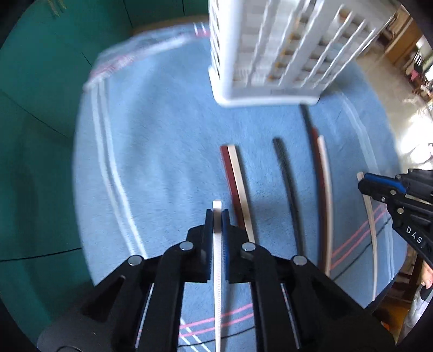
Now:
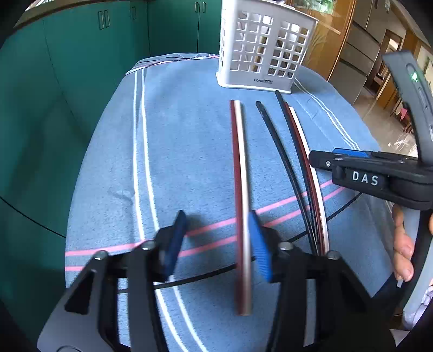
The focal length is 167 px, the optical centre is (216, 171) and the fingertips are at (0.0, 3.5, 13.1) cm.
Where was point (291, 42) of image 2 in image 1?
[343, 42]
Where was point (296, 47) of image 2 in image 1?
[348, 47]
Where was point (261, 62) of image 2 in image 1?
[286, 68]
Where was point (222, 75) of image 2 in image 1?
[220, 87]
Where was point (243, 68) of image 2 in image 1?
[254, 78]
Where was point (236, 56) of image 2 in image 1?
[244, 61]
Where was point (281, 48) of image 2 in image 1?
[325, 49]
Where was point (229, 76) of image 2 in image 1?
[232, 91]
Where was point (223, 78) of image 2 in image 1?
[221, 91]
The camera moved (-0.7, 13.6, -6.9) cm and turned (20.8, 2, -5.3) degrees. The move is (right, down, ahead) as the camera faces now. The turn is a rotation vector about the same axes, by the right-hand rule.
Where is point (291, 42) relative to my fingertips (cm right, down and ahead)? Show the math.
Same point in image 1: (343, 42)
Lens distortion: too large to triangulate
Depth ≈ 17.8 cm
Right of the camera ≈ 11.6 cm
Down from the camera ≈ -19.8 cm
Offset = (right, down, depth) − fingertips = (11.6, -19.8, 17.8) − (0.0, 3.5, 13.1) = (11.6, -23.3, 4.7) cm
Between the fingers? no
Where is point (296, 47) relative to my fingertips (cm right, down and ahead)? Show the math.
Same point in image 1: (348, 47)
Lens distortion: too large to triangulate
Depth ≈ 18.5 cm
Right of the camera ≈ 12.6 cm
Down from the camera ≈ -19.7 cm
Offset = (right, down, depth) − fingertips = (12.6, -19.7, 18.5) − (0.0, 3.5, 13.1) = (12.6, -23.2, 5.4) cm
Between the fingers? no
